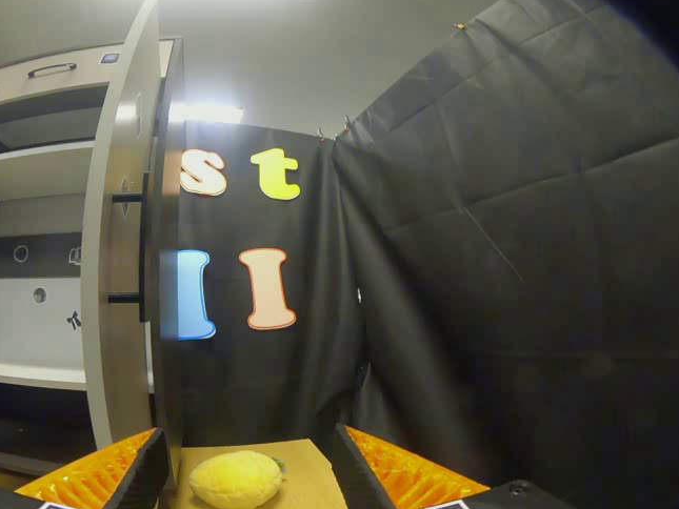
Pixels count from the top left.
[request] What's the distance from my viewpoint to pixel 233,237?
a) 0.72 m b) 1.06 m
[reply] b
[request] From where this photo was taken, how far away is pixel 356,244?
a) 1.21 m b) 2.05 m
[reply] a
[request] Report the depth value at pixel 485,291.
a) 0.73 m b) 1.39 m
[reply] a
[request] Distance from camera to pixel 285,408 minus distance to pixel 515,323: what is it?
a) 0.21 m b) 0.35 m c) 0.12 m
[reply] b
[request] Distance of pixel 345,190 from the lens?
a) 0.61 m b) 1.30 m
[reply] b
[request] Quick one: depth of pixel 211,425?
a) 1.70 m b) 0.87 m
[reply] b
